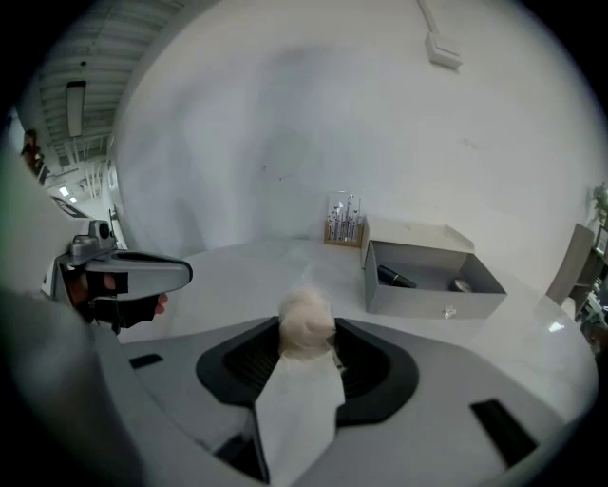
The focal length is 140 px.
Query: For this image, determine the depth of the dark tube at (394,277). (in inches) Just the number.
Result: 8.5
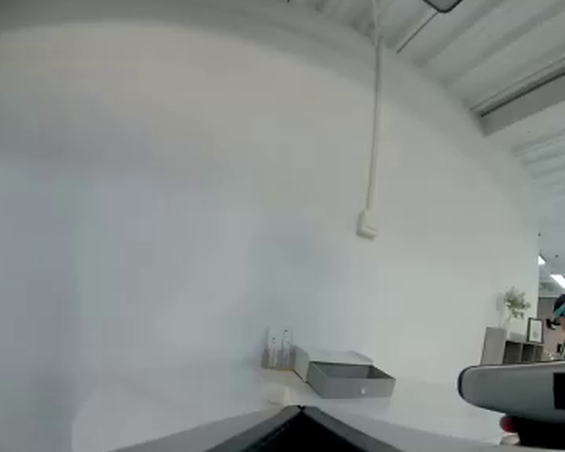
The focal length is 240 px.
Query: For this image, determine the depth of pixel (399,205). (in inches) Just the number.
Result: 39.6
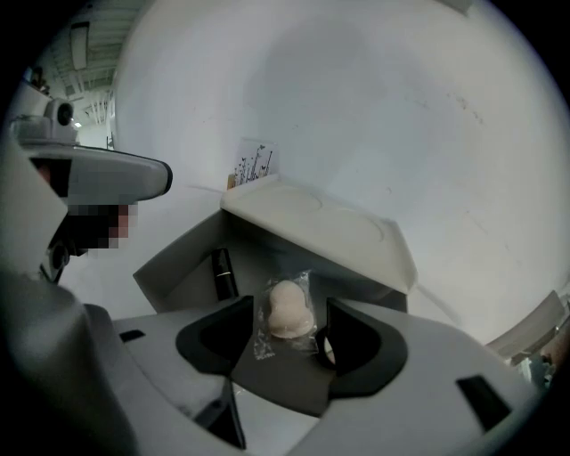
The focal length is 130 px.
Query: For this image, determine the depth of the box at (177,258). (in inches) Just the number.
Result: 4.8
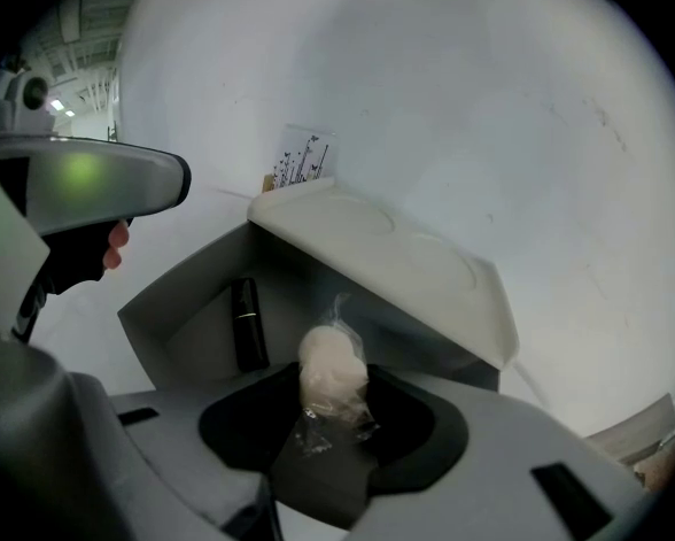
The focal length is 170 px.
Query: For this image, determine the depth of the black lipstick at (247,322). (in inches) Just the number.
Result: 4.7
